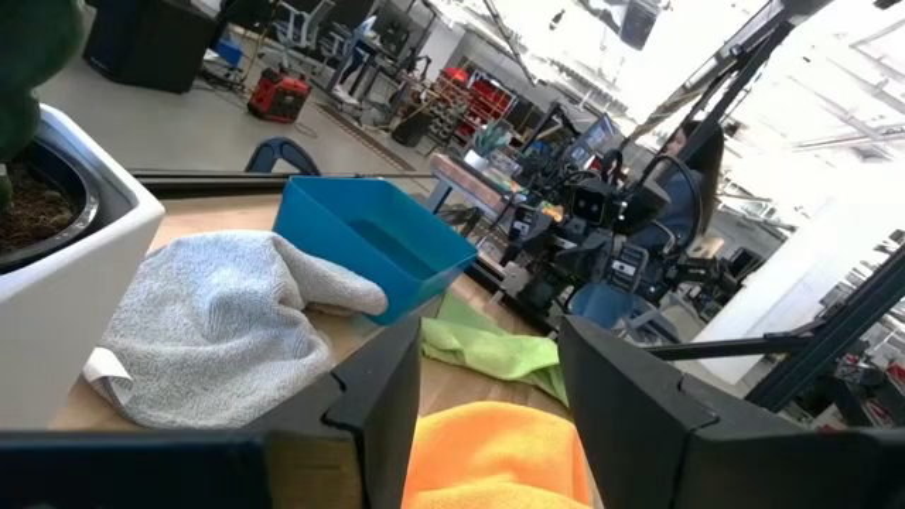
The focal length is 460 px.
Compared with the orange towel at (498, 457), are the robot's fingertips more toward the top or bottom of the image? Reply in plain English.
The robot's fingertips are closer to the top edge than the orange towel at (498, 457).
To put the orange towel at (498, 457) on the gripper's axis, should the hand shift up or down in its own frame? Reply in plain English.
To aim directly at the orange towel at (498, 457), the end effector must shift, in its own frame, down.
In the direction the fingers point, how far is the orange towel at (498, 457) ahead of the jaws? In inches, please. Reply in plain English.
The remaining forward travel before the fingers are even with the orange towel at (498, 457) is 6.6 inches.
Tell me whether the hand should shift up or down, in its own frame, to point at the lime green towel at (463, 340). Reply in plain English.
To aim directly at the lime green towel at (463, 340), the end effector must shift, in its own frame, down.
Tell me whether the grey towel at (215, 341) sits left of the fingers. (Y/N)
Y
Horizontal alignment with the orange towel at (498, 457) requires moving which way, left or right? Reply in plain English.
With the gripper as reference, the orange towel at (498, 457) sits to the right.
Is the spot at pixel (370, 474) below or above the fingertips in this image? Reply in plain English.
In the image, the spot at pixel (370, 474) is below the fingertips.
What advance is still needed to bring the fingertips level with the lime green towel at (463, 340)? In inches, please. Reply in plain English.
Projected onto the approach axis, the distance from the fingertips to the lime green towel at (463, 340) comes to 14.4 inches.
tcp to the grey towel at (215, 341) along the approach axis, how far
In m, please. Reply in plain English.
Looking down the gripper's axis, the fingertips are behind the grey towel at (215, 341) by 0.177 meters.
